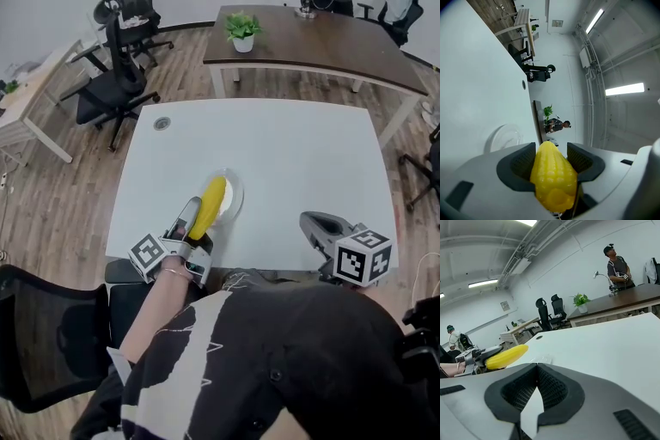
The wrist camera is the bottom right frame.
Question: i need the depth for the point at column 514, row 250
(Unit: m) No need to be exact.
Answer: about 2.07 metres

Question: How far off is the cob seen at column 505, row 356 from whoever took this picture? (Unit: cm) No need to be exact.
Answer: about 23 centimetres

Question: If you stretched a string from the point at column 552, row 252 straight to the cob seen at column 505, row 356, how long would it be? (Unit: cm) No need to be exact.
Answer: about 338 centimetres

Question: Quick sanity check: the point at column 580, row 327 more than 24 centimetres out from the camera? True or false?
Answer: true

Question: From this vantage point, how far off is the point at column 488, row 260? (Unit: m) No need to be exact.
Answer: about 1.85 metres

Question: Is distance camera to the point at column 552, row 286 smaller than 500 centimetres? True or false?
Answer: true

